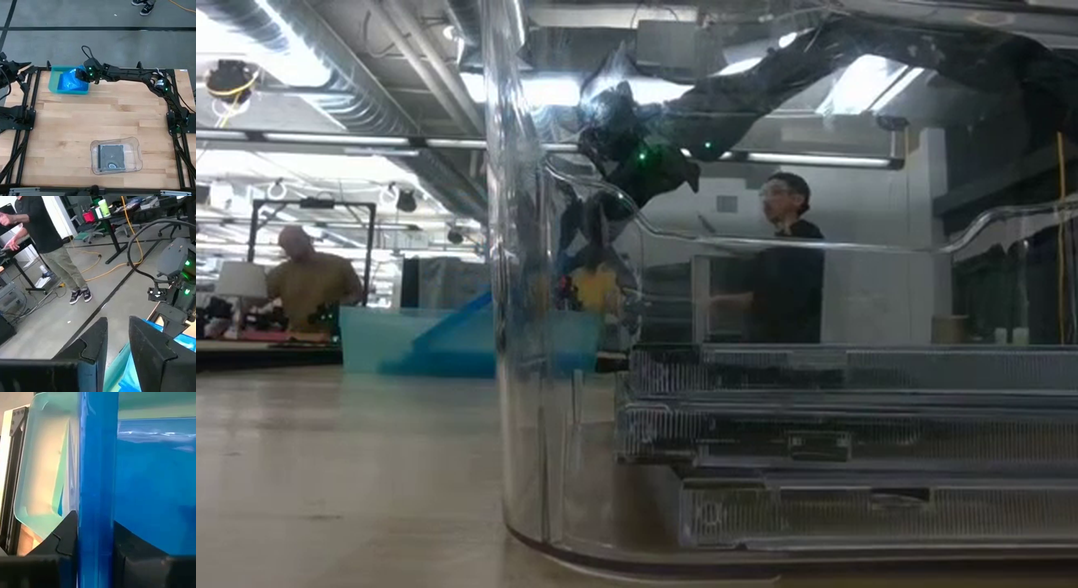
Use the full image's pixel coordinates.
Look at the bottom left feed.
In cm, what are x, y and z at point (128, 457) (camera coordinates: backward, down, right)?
(-20.1, -3.6, 3.3)

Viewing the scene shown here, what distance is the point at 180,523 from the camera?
169 mm

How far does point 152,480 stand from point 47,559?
166 millimetres

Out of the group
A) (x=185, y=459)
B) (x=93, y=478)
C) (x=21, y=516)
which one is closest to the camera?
(x=93, y=478)

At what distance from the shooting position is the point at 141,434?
0.648ft

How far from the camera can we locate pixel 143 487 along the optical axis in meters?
0.189

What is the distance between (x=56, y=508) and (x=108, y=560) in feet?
0.753

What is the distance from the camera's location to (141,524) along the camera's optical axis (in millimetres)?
189

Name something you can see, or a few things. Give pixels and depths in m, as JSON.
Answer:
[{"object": "bright blue case", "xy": [97, 485], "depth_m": 0.067}]

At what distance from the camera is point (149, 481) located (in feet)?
0.611

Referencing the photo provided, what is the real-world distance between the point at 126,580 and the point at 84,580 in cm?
1.7

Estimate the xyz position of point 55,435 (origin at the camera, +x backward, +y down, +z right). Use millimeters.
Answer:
(-289, -92, -72)

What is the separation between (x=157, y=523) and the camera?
0.592 ft

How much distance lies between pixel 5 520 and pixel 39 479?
0.187 metres

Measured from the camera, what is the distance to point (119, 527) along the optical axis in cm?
8.0

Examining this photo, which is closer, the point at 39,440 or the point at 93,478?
the point at 93,478

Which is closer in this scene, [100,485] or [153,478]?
[100,485]

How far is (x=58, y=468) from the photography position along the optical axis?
0.287 metres
